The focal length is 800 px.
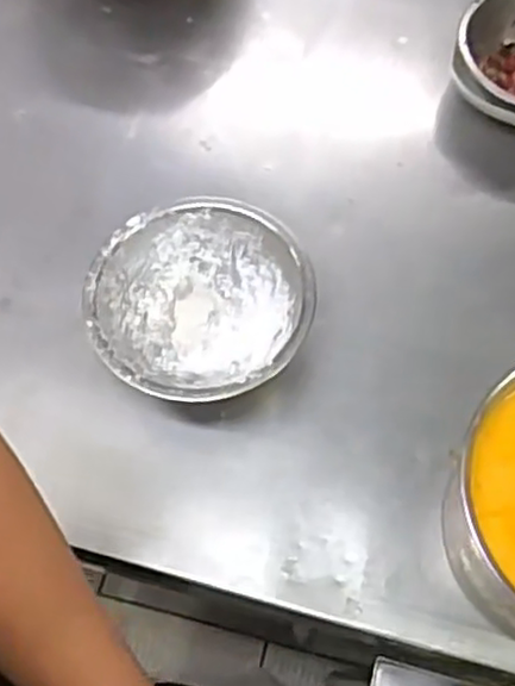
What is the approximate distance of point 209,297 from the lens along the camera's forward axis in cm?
68.5

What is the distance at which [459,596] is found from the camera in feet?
1.912

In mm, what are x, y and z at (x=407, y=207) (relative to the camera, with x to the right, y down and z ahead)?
(137, -123, 716)

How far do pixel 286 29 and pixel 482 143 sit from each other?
239 mm

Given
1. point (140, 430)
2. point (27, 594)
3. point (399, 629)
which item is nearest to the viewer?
point (27, 594)

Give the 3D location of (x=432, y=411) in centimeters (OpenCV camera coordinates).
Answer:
(14.0, 5.5, 63.3)

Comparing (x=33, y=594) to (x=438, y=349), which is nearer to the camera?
(x=33, y=594)

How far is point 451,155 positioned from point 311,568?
39.4cm

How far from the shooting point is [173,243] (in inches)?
26.36

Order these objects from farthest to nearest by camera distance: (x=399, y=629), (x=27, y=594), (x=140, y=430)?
1. (x=140, y=430)
2. (x=399, y=629)
3. (x=27, y=594)

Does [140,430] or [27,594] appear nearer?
[27,594]

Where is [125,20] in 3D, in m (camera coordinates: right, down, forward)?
(-0.137, -0.336, 0.833)

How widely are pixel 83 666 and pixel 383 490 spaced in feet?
0.874

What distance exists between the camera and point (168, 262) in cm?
67.6

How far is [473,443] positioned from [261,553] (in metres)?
0.183

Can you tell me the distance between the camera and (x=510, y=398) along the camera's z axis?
537 millimetres

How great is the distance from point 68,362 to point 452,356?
1.062 feet

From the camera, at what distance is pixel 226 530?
1.984 ft

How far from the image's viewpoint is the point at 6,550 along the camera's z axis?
1.318ft

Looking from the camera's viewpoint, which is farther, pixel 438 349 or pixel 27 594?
pixel 438 349

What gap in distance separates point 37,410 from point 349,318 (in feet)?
0.891

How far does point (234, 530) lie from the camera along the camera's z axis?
1.985ft

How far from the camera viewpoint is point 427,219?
2.325ft
